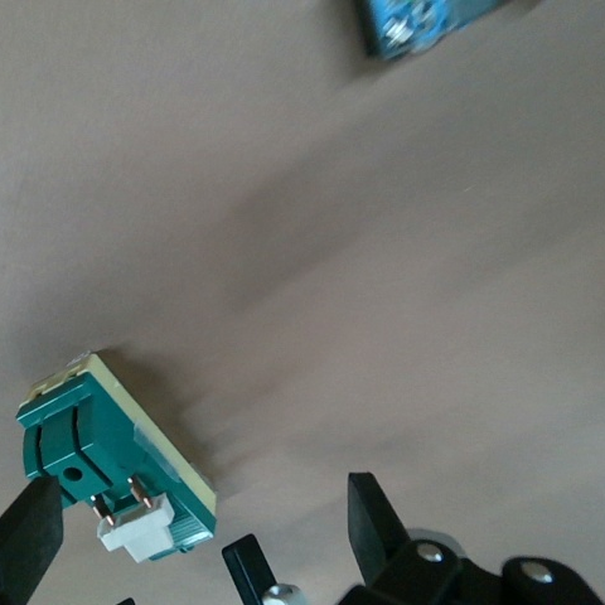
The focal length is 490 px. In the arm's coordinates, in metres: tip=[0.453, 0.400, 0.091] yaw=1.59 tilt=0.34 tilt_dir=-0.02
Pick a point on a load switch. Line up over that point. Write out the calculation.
Load switch: pixel (115, 466)
Spot straight below the gripper: (215, 342)
Offset right in the picture ≈ -0.046 m
Offset up in the picture ≈ -0.038 m
Picture right, in the arm's axes = (cos(yaw), sin(yaw)) = (cos(1.59), sin(1.59)) = (-0.019, 1.000)
Picture up, in the arm's axes = (-sin(yaw), cos(yaw)) = (-1.000, -0.019)
Move = offset right * picture right + offset up * picture up = -0.046 * (-0.019, 1.000) + (-0.038) * (-1.000, -0.019) = (0.039, -0.045) m
Target = tip + move = (0.453, 0.400) + (0.039, -0.045) = (0.492, 0.355) m
Distance to move = sqrt(0.039^2 + (-0.045)^2) = 0.060 m
Lined up already (within 0.02 m)? 0.060 >= 0.02, so no
